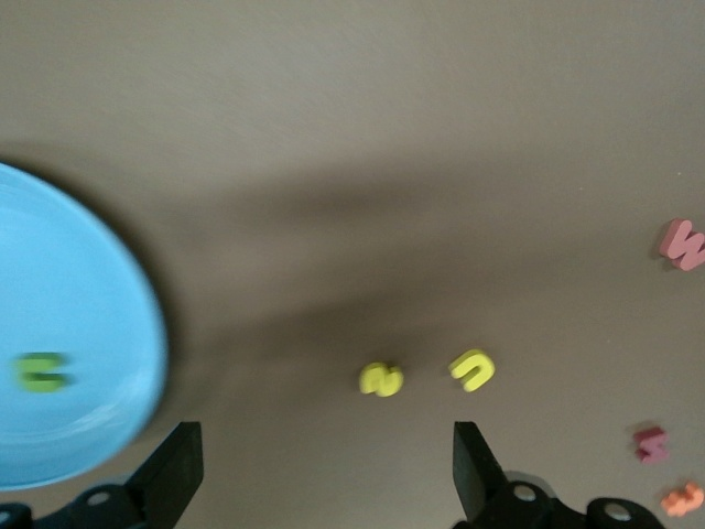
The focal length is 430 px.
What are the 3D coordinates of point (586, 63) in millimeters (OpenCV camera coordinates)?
(130, -116, 238)

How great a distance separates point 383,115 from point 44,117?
0.585 ft

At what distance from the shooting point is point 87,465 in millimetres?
255

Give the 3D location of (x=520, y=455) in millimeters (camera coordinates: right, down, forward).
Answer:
(122, 138, 315)

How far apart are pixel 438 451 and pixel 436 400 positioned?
0.04 m

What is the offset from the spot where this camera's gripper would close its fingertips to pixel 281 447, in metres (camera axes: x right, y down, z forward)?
(-0.041, 0.061, 0.128)

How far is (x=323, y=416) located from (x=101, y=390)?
5.46 inches

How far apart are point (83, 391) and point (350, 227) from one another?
19.2 cm

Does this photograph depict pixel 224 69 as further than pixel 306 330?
No

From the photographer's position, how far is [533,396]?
0.30 meters

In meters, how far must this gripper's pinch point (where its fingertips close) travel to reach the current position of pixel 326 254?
0.12

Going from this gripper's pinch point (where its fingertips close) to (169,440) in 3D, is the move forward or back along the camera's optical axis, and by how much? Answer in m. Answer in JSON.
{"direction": "back", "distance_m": 0.030}

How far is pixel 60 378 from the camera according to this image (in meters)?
0.26

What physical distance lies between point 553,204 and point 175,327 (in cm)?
24.3

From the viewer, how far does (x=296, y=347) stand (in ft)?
0.89

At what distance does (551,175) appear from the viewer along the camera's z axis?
0.838ft

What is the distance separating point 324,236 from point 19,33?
0.593 ft

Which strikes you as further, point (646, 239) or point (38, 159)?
point (646, 239)

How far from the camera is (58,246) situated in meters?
0.23

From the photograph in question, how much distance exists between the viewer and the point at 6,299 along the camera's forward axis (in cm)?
24.0

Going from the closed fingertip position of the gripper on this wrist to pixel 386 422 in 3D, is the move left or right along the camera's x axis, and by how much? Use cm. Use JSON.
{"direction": "right", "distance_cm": 3.1}

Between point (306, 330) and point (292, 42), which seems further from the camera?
point (306, 330)

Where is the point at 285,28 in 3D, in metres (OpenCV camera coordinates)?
(-0.036, -0.125, 0.219)

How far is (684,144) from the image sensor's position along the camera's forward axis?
25.8 cm

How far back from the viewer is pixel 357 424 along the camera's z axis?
29.3cm
